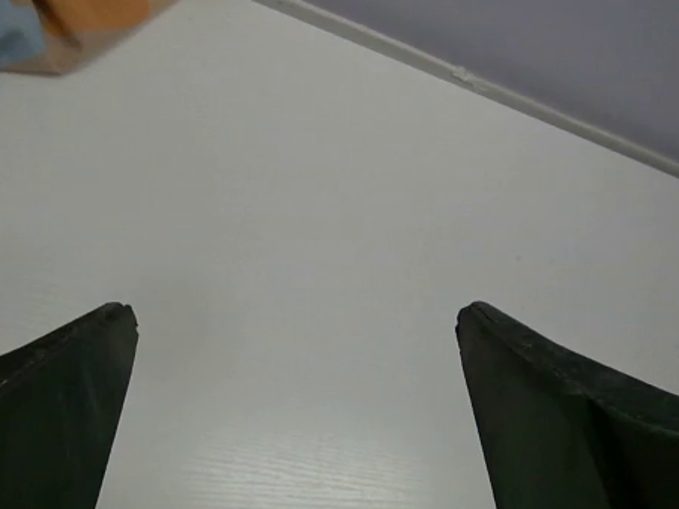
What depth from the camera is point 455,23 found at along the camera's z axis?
0.613 m

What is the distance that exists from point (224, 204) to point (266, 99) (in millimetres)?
117

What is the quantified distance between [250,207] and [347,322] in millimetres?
114

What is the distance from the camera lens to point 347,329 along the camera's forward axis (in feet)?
1.460

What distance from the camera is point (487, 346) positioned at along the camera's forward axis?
130mm

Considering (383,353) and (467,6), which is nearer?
(383,353)

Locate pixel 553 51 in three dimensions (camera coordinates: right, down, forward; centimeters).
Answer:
(23.3, -22.1, 64.2)

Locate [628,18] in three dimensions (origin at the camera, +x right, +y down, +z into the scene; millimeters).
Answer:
(293, -239, 599)

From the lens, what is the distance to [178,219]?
1.362ft

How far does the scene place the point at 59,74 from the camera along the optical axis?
16.55 inches

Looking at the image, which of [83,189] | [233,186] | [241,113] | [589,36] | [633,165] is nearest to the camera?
[83,189]

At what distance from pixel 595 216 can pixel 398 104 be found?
0.259 m

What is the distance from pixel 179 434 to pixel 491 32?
1.661ft

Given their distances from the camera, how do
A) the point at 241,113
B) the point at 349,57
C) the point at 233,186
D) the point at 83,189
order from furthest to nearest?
the point at 349,57 → the point at 241,113 → the point at 233,186 → the point at 83,189

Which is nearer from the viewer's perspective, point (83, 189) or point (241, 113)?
point (83, 189)

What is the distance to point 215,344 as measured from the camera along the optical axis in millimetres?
392

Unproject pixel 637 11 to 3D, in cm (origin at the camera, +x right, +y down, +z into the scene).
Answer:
(29.9, -24.4, 59.1)

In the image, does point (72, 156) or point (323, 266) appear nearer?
point (72, 156)

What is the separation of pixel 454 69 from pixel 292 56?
20.6 cm

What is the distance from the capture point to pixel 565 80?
67.8cm

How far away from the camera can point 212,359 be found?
15.21 inches

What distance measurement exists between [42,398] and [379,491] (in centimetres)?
34.5

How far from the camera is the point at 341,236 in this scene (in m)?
0.478
